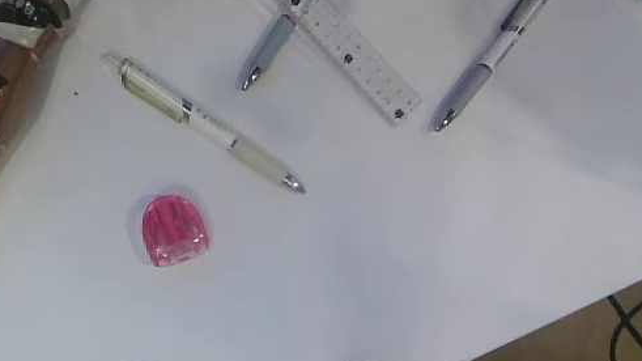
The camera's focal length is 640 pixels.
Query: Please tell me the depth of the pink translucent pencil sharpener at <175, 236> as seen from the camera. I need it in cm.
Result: 38.4 centimetres.
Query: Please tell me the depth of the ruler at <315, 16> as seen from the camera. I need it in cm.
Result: 42.1 centimetres.
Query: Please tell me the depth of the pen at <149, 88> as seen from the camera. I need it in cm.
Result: 39.9 centimetres.
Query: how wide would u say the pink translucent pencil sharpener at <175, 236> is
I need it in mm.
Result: 36 millimetres.
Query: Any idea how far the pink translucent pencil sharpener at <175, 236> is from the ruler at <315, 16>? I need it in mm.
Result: 173 millimetres.
